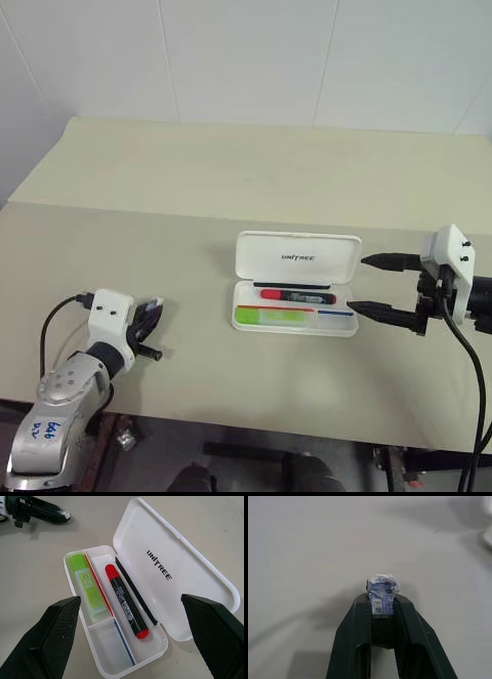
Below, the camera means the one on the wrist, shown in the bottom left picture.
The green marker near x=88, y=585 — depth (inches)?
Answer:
8.5
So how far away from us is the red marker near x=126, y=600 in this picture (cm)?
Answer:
20.3
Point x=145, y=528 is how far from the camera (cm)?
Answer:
21.6
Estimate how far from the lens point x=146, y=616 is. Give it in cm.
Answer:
19.9
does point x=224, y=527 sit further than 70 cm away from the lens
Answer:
no
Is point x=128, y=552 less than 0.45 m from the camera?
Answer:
yes
